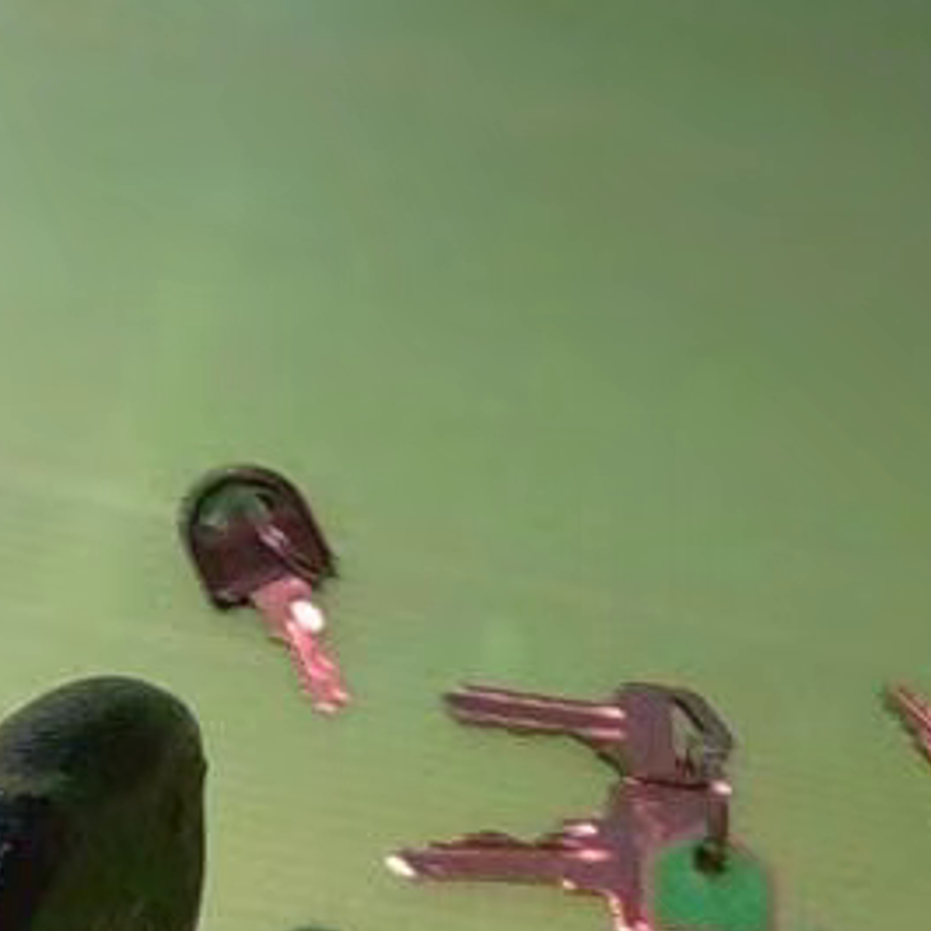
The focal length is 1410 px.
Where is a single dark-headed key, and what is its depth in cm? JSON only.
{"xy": [257, 558], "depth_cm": 22.2}
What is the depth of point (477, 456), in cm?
24.8
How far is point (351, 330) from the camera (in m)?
0.254
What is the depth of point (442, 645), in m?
0.226
